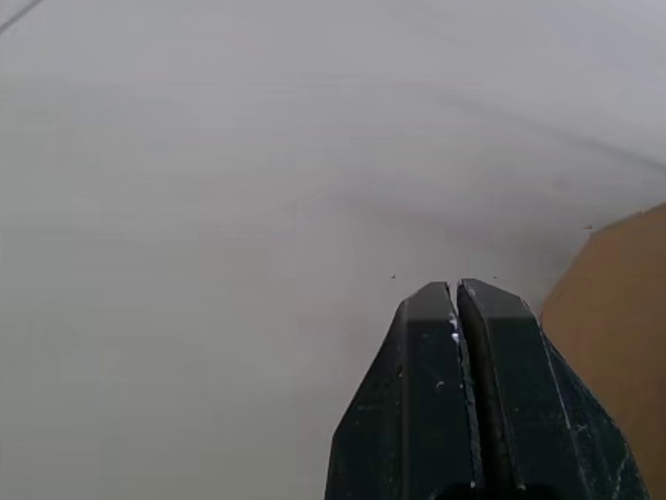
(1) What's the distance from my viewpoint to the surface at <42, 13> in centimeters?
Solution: 27.2 centimetres
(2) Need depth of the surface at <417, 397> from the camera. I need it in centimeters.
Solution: 6.4 centimetres
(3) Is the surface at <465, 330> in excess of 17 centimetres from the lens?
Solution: No
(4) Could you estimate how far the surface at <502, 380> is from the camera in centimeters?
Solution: 6.4 centimetres
